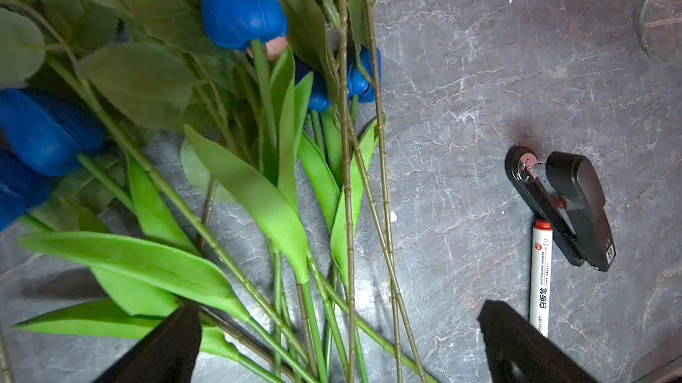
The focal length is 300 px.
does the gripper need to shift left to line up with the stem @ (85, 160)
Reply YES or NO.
YES
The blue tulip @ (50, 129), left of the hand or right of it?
With respect to the fingers, the blue tulip @ (50, 129) is located on the left.
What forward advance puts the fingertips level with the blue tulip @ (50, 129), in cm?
Depth-wise, along the approach, the blue tulip @ (50, 129) lies in front of the fingers by 6.4 cm.
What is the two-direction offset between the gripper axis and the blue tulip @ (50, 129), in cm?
To center the blue tulip @ (50, 129) on the tool axis, the gripper moves 13.4 cm left and 3.5 cm up.
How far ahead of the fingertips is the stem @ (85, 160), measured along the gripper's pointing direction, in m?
The approach-axis offset between the TCP and the stem @ (85, 160) is 0.073 m.
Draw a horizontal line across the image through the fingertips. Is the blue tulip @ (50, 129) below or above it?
In the image, the blue tulip @ (50, 129) is above the fingertips.
